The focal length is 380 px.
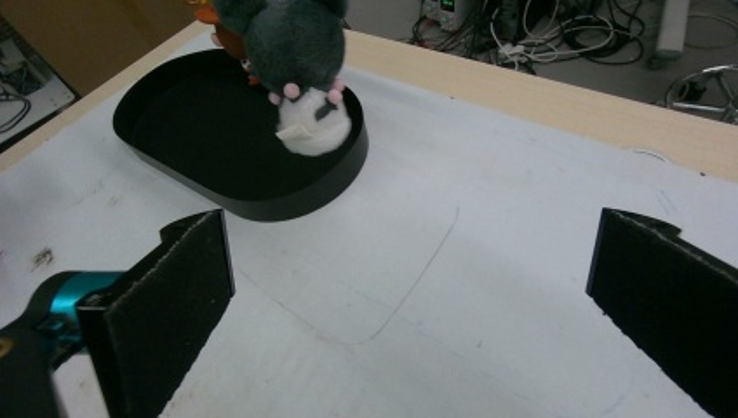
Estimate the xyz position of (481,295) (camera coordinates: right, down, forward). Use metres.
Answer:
(0.073, 0.056, 0.245)

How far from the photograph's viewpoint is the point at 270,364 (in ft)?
0.80

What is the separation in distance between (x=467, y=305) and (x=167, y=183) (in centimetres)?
29.6

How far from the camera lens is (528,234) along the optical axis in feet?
0.87

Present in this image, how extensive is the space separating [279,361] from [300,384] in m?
0.02

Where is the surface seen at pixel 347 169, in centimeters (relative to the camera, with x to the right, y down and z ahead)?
(-1.7, -3.1, 30.6)

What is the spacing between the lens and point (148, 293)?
0.06m

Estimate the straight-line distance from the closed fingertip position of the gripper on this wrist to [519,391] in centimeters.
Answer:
15.5

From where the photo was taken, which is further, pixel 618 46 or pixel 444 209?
pixel 618 46

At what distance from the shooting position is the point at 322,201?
1.001ft

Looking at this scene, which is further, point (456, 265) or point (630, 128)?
point (630, 128)

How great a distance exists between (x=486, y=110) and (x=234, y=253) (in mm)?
250

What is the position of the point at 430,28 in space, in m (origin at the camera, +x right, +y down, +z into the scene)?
(0.260, -0.756, 1.587)

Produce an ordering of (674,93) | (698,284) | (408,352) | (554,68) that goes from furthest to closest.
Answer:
(554,68), (674,93), (408,352), (698,284)

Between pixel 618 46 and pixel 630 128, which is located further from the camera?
pixel 618 46

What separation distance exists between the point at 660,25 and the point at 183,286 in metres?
1.70

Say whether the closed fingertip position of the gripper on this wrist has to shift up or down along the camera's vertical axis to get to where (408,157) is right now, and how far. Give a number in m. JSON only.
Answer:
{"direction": "up", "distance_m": 0.050}

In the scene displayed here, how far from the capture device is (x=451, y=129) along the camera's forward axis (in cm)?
33.6

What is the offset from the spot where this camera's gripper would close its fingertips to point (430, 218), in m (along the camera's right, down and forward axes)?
(0.038, 0.001, 0.173)

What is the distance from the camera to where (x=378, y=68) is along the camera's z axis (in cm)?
44.1

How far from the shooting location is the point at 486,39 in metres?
1.42

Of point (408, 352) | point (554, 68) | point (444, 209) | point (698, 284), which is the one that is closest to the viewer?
point (698, 284)

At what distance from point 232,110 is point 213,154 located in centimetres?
6.3

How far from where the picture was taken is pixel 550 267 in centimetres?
24.7

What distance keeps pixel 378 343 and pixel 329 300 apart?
0.151ft

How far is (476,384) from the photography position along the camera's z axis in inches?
8.45

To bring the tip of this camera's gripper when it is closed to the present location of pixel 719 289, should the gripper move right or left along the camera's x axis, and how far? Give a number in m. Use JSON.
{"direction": "right", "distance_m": 0.049}
